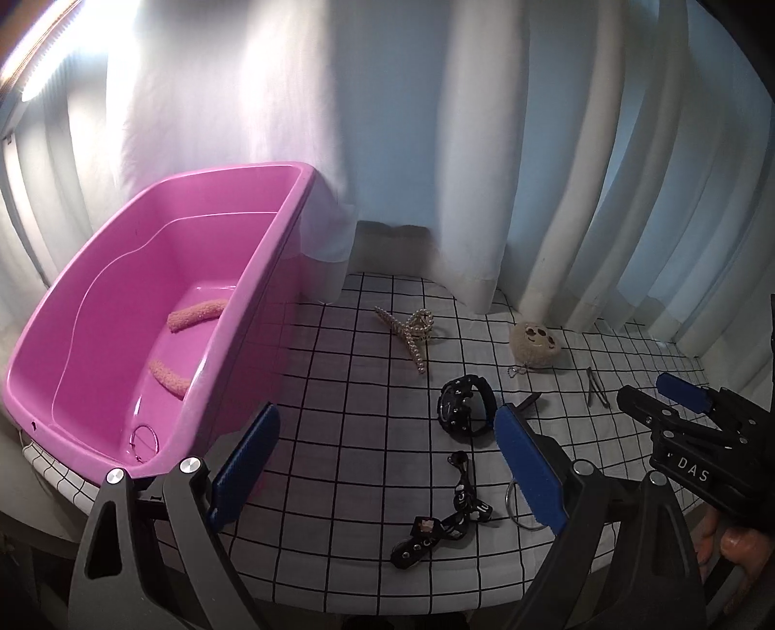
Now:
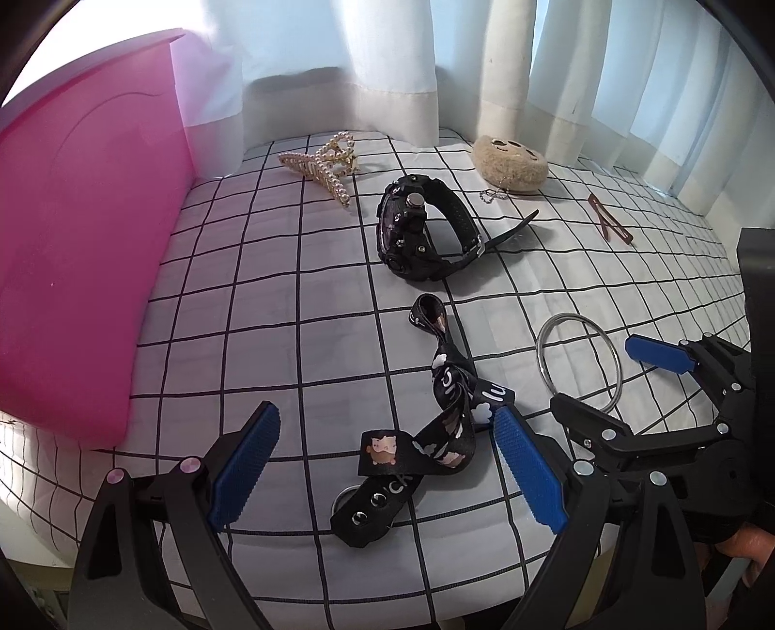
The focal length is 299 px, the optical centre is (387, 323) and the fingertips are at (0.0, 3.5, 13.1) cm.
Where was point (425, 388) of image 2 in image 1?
[450, 498]
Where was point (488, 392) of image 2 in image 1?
[480, 506]
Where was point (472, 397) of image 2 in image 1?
[471, 507]
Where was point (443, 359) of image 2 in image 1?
[462, 487]
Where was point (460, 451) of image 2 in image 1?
[460, 530]
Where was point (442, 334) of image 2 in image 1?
[464, 472]
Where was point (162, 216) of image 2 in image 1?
[281, 331]
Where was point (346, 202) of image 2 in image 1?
[420, 369]
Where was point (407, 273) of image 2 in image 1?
[451, 432]
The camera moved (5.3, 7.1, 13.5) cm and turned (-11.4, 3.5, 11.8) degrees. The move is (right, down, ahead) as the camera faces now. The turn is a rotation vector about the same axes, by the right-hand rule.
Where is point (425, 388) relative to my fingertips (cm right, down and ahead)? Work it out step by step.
Same point in image 1: (450, 498)
Lens distortion: too large to triangulate
Depth by eye ≈ 15.1 cm
Right of the camera = (x − centre x) × depth ÷ focal length = (425 − 387) × 15.1 ÷ 299 = 1.9 cm
Down from the camera = (y − centre y) × depth ÷ focal length = (388 − 323) × 15.1 ÷ 299 = 3.3 cm
Offset = (right, down, depth) − fingertips = (1.9, 3.3, 15.1) − (0.0, 3.5, 13.1) = (1.9, -0.2, 2.0) cm
Between the fingers? no
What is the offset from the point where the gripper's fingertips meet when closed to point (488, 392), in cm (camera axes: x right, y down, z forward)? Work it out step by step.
Same point in image 1: (480, 506)
Lens distortion: too large to triangulate
Depth by eye ≈ 12.7 cm
Right of the camera ≈ 4.6 cm
Down from the camera ≈ 3.1 cm
Offset = (right, down, depth) − fingertips = (4.6, 3.1, 12.7) − (0.0, 3.5, 13.1) = (4.6, -0.4, -0.4) cm
Between the fingers? maybe
